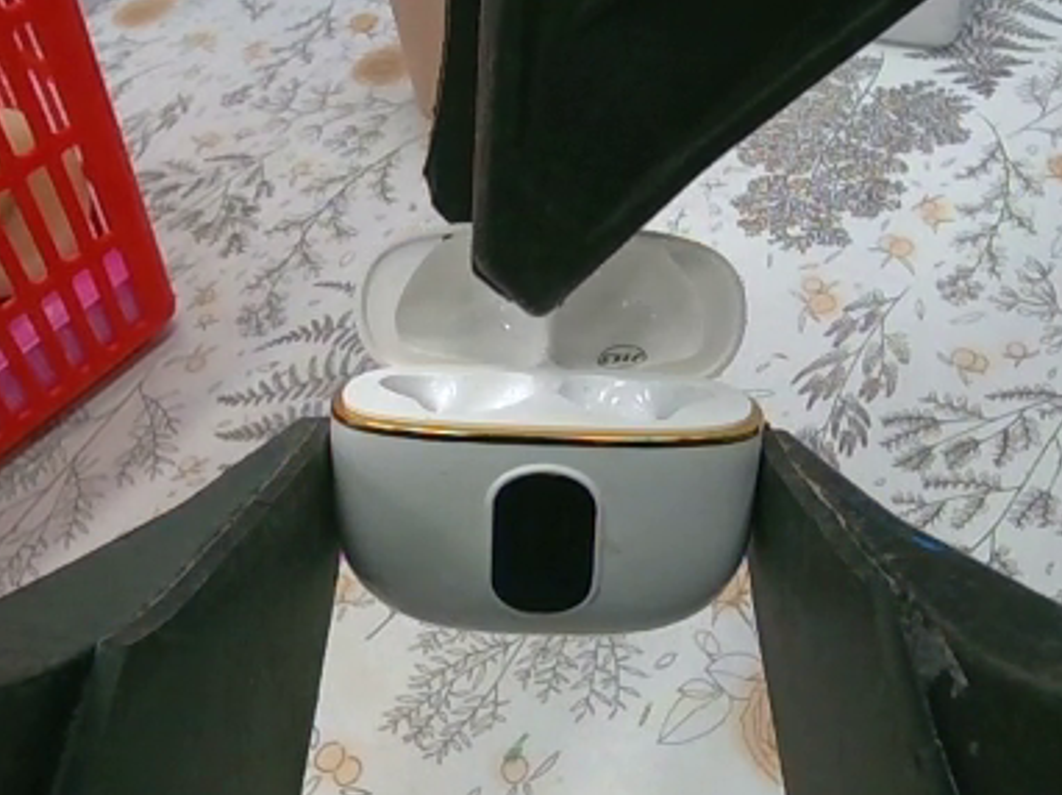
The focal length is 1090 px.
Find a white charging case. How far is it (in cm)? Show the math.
Pixel: (543, 473)
Opposite edges: (332, 425), (760, 437)
Size in pixels = sqrt((760 - 332)**2 + (437 - 425)**2) = 428 px
Actual size ~ 5.1 cm
Distance = focal length * actual size / size in pixels = 1090 * 5.1 / 428 = 13.0 cm
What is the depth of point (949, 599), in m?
0.09
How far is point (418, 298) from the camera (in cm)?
14.5
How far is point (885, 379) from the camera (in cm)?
41.4
